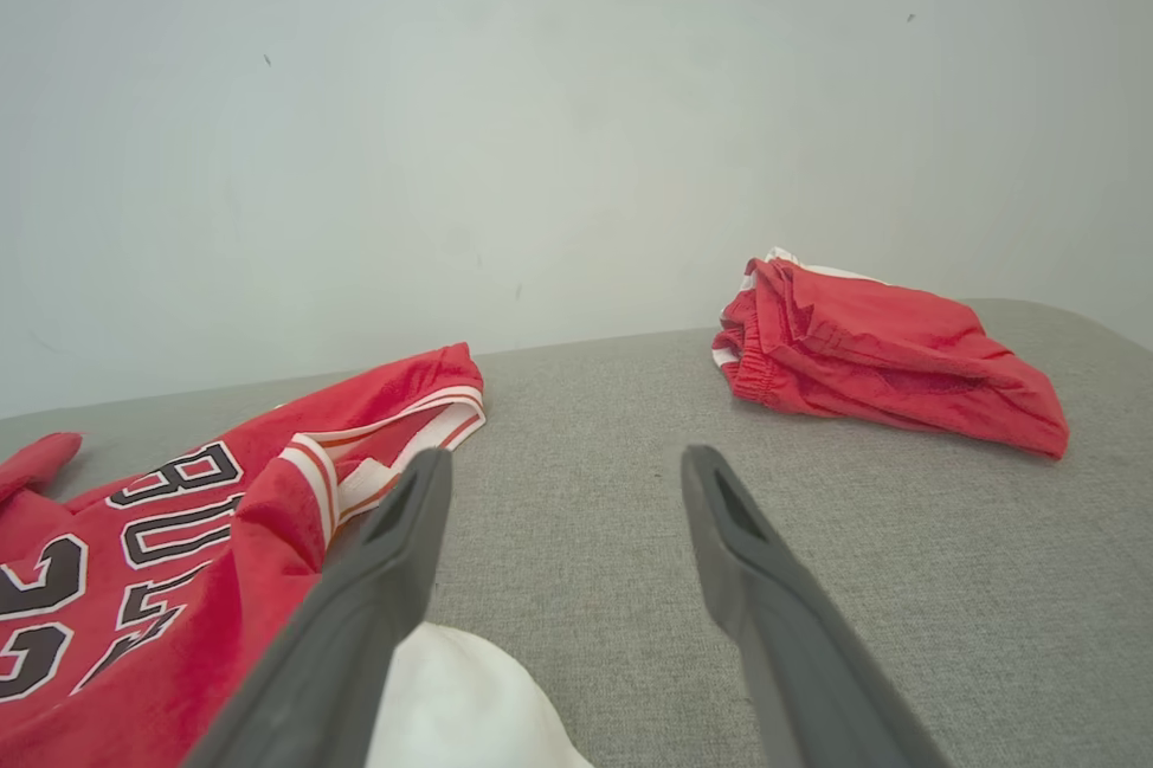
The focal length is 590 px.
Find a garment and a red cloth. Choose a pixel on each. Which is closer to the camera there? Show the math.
Garment: pixel (52, 630), depth ~ 23.3 cm
Red cloth: pixel (837, 342), depth ~ 27.7 cm
Depths: 23.3 < 27.7
Answer: garment
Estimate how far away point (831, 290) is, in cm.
34.1
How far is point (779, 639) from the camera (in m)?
0.07
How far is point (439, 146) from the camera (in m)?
0.53
